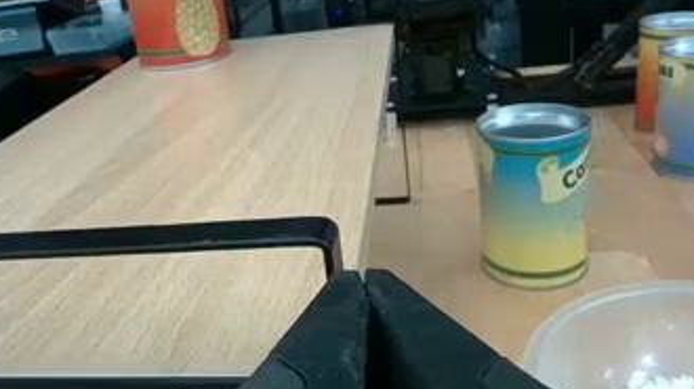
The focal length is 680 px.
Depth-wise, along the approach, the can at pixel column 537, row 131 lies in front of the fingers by 29 centimetres.
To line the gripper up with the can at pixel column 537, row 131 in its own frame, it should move 13 centimetres to the right and 6 centimetres down.
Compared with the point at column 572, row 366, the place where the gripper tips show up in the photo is higher.
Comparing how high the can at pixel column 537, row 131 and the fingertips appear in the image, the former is higher.
